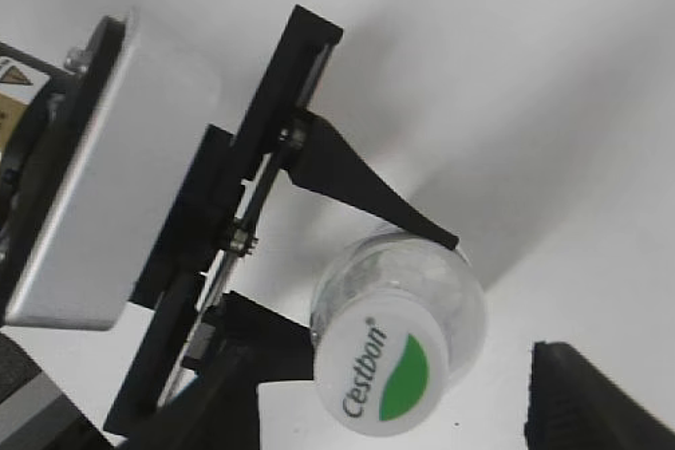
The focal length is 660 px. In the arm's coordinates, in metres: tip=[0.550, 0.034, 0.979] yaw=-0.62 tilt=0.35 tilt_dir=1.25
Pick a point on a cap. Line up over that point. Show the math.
Cap: pixel (381, 368)
Going straight down, the gripper lands at: (405, 356)
Offset right in the picture ≈ -0.006 m
Offset up in the picture ≈ -0.003 m
Picture right, in the arm's axes = (cos(yaw), sin(yaw)) = (cos(-0.62), sin(-0.62)) = (0.814, -0.581)
Picture up, in the arm's axes = (-sin(yaw), cos(yaw)) = (0.581, 0.814)
Move = offset right * picture right + offset up * picture up = -0.006 * (0.814, -0.581) + (-0.003) * (0.581, 0.814) = (-0.007, 0.001) m
Goal = tip + move = (0.550, 0.034) + (-0.007, 0.001) = (0.543, 0.035) m
Length of the move = sqrt((-0.007)^2 + 0.001^2) = 0.007 m
Lined up to begin with (within 0.02 m)? 0.007 < 0.02, so yes
